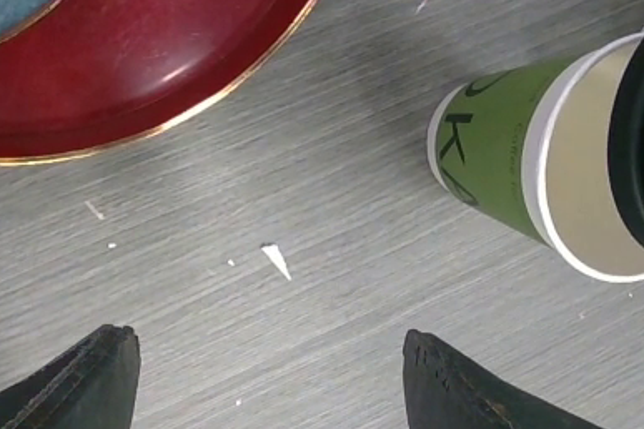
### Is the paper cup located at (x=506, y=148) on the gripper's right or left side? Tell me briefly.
right

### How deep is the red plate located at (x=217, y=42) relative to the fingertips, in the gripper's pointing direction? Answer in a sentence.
I'd say 17.0 cm.

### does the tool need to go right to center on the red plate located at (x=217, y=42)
no

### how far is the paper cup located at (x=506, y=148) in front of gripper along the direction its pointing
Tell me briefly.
Roughly 10.5 cm ahead of the tips.

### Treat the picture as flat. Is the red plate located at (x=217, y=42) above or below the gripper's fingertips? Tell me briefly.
The red plate located at (x=217, y=42) appears above the gripper's fingertips in the picture.

